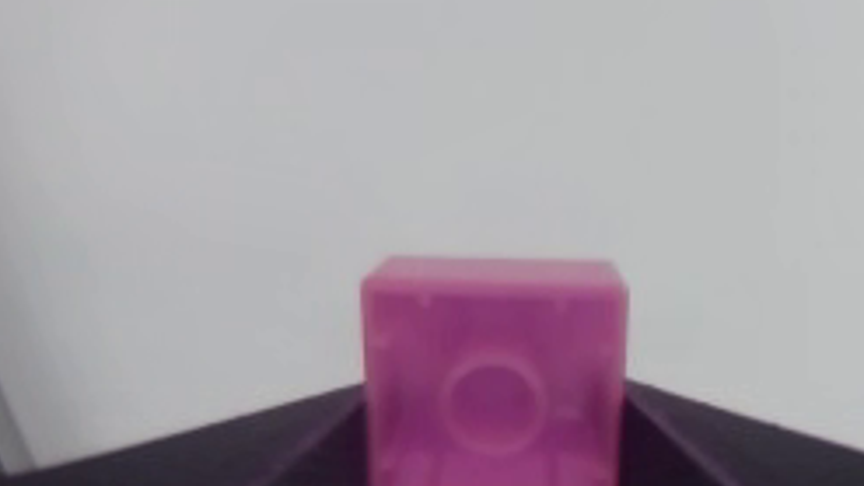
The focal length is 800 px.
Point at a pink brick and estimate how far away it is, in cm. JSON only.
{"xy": [491, 333], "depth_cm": 9.2}
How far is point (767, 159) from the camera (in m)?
0.190
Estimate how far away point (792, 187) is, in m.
0.189
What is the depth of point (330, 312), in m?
0.189
